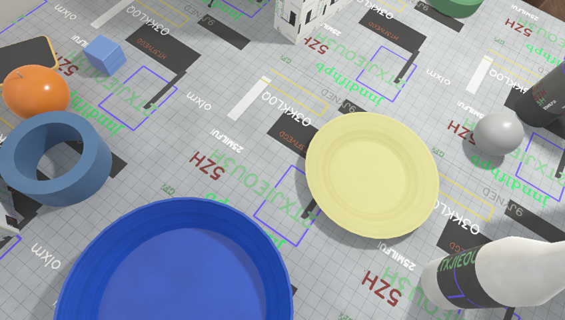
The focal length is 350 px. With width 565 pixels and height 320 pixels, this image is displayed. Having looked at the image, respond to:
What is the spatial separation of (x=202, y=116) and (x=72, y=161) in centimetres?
17.8

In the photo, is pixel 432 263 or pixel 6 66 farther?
pixel 6 66

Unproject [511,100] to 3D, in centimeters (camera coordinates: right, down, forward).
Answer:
(37.0, -9.7, 57.0)

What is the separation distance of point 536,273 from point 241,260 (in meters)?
0.293

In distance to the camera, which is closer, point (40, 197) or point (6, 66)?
point (40, 197)

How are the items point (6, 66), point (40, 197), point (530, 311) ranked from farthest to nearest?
point (6, 66), point (530, 311), point (40, 197)

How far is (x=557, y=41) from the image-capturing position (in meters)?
0.635

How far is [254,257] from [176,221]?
0.104 metres

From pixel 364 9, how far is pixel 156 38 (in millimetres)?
359

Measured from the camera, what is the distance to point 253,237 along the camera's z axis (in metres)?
0.412

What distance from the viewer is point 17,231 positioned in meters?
0.417

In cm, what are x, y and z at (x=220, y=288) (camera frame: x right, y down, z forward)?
(-7.2, 15.0, 41.1)

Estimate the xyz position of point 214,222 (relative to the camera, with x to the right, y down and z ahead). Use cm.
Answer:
(-8.3, 7.6, 42.8)

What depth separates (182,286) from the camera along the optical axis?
0.408 meters

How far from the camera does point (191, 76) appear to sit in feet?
1.749

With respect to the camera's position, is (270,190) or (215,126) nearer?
(270,190)

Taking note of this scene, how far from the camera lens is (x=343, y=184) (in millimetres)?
479

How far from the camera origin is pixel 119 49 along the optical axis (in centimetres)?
50.6

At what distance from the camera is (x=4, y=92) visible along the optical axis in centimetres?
42.9

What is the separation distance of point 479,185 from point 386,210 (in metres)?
0.149

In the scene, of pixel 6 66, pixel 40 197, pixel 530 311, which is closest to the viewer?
pixel 40 197

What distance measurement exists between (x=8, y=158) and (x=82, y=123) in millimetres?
87

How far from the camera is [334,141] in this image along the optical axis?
0.498 meters
